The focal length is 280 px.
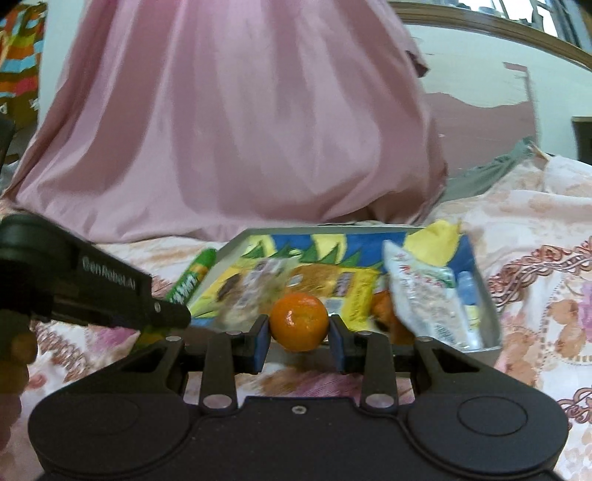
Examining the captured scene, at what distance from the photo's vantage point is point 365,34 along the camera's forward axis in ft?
1.345

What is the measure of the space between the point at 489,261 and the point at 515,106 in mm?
609

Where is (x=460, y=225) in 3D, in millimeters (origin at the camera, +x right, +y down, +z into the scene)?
(229, -43, 345)

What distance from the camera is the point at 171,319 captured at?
0.146 meters

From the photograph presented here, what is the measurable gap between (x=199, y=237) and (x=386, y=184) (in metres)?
0.415

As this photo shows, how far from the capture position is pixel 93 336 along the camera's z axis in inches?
10.94

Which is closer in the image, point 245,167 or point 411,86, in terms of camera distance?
point 411,86

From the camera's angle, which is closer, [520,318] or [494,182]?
[520,318]

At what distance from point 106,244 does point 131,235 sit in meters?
0.078

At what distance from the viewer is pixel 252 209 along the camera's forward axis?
2.111ft

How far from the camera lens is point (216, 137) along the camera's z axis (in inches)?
22.76

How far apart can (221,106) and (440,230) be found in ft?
1.707

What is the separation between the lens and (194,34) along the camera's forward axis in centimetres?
47.8

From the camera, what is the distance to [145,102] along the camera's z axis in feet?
1.862

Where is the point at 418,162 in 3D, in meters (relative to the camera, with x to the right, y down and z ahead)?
(0.218, -0.170, 0.454)

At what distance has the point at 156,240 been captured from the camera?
1.801 ft

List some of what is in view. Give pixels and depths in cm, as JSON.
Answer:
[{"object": "big pink cloth", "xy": [241, 130], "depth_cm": 56.2}, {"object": "yellow packet", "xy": [344, 292], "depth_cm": 26.4}]

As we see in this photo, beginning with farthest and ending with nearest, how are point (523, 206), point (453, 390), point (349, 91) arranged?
1. point (349, 91)
2. point (523, 206)
3. point (453, 390)
